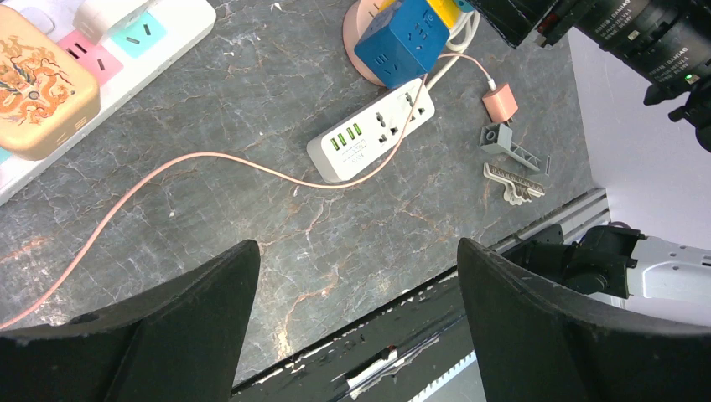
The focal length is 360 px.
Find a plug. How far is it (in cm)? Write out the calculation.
Pixel: (500, 100)
Opposite edges: (494, 90), (509, 120)
Span in pixels = √((509 - 494)² + (120 - 90)²) = 34 px
Actual span ≈ 4.8 cm
Distance = focal length · actual span / span in pixels = 360 · 4.8 / 34 = 50.8 cm
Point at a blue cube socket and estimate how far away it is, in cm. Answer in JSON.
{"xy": [398, 48], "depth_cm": 33.0}
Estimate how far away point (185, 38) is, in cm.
27.7
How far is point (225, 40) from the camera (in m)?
0.323
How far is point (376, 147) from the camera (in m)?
0.375
